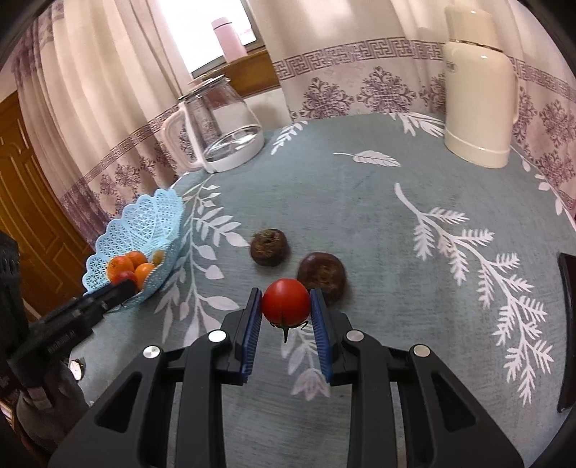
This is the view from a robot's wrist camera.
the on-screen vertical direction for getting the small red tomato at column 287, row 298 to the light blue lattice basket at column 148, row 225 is up
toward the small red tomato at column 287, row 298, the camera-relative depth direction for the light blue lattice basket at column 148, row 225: closer
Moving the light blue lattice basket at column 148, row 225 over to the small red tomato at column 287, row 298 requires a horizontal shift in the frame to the right.
